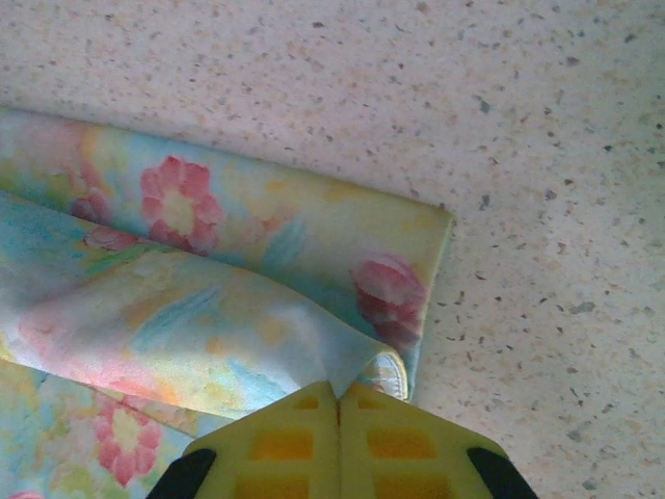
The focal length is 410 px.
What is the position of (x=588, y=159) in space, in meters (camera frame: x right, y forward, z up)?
(0.080, 0.127, 0.030)

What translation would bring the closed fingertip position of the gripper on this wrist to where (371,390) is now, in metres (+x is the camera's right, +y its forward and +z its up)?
(0.006, -0.008, 0.006)

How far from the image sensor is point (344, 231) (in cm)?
15.5

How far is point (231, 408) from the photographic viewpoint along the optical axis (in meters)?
0.118

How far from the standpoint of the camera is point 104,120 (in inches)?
7.82

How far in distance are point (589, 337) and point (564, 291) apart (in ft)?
0.055

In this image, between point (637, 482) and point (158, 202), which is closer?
point (637, 482)

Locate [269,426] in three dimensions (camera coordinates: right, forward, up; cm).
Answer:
(-1.1, 7.1, -3.0)

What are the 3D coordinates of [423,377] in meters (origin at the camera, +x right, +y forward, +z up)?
(0.034, 0.153, -0.047)

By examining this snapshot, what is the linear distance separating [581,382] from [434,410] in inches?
1.99

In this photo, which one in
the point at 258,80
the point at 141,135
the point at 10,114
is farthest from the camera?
the point at 10,114

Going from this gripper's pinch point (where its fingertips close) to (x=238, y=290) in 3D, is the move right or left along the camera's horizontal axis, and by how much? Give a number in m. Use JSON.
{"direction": "left", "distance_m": 0.032}

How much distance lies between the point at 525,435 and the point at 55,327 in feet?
0.547

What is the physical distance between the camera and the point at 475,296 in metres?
0.143

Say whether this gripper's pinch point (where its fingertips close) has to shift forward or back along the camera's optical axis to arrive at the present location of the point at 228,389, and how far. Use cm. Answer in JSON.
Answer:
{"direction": "forward", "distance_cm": 2.3}

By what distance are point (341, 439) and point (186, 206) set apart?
142 mm

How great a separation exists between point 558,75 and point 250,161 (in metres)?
0.116

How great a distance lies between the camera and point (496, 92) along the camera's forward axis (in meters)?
0.135

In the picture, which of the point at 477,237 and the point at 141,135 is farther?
the point at 141,135

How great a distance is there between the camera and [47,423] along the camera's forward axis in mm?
216

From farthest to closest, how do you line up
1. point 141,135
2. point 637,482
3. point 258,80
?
point 141,135 → point 258,80 → point 637,482

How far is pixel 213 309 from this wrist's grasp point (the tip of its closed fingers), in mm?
55

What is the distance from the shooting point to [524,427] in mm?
141

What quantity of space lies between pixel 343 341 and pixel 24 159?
21.1 cm

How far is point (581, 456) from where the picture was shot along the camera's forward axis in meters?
0.136

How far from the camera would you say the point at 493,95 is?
0.135 m
